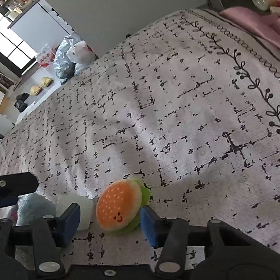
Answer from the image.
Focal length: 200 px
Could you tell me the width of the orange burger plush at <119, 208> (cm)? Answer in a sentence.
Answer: Measured across, the orange burger plush at <119, 208> comes to 5.6 centimeters.
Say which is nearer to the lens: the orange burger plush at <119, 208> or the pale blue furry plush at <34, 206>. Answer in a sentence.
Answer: In this photo, of the orange burger plush at <119, 208> and the pale blue furry plush at <34, 206>, the one closer to the camera is the orange burger plush.
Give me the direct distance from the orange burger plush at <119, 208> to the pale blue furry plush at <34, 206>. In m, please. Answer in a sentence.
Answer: The pale blue furry plush at <34, 206> lies at a distance from the orange burger plush at <119, 208> of about 0.106 meters.
